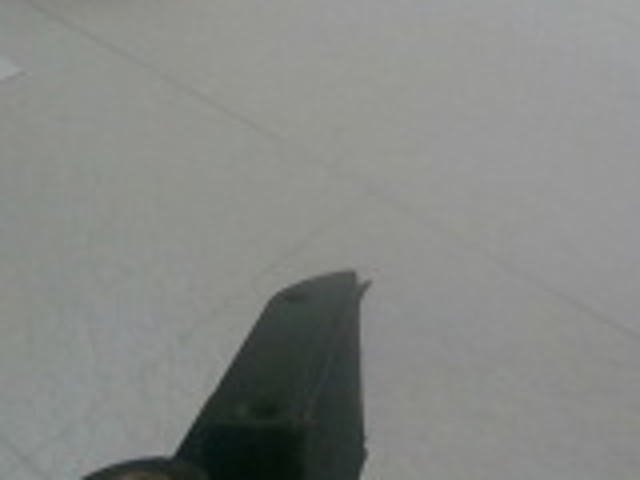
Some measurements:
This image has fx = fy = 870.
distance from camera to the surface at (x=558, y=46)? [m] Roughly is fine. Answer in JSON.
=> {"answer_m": 0.24}
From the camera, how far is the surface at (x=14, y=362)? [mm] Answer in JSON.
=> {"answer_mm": 173}
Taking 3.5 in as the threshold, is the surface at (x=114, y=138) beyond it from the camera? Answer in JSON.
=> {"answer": true}
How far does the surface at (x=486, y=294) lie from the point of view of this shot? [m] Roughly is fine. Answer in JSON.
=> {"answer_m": 0.18}
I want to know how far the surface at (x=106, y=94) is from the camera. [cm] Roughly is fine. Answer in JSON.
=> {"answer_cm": 23}
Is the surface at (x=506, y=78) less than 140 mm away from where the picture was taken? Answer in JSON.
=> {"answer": false}
